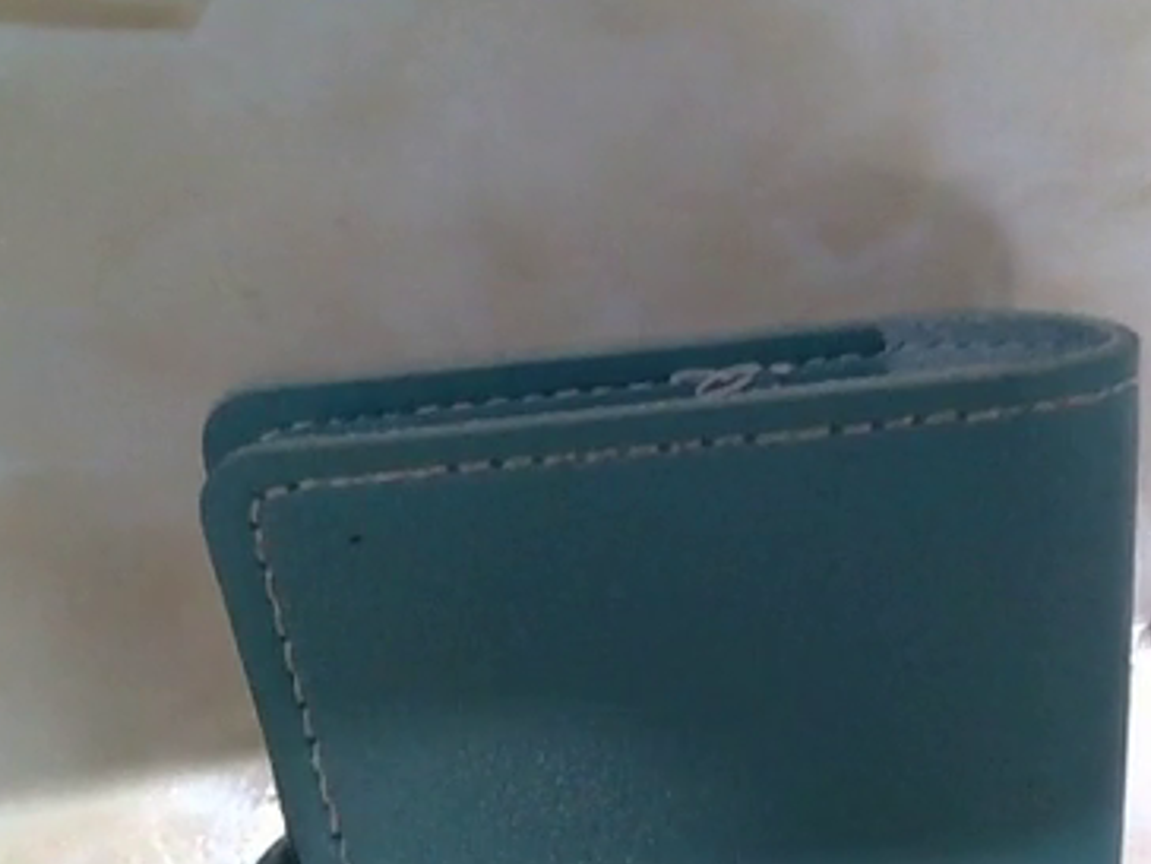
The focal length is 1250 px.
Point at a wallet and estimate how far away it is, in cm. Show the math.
Pixel: (687, 678)
Edge pixels: (289, 829), (1120, 829)
Size in pixels = 1120 - 289 = 831 px
True size ≈ 6.6 cm
Distance from the camera = focal length × true size / size in pixels = 1250 × 6.6 / 831 = 9.9 cm
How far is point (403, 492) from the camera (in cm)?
8.6
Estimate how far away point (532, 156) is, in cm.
10.1
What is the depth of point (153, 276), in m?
0.100
